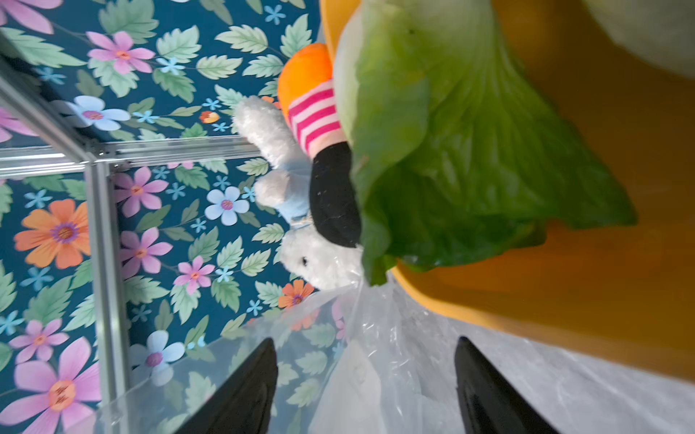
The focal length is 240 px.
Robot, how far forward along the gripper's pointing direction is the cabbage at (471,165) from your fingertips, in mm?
Approximately 18 mm.
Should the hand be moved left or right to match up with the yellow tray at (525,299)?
Right.
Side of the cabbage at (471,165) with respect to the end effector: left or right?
Right.
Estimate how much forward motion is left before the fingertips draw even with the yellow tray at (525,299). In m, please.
Approximately 0.016 m.
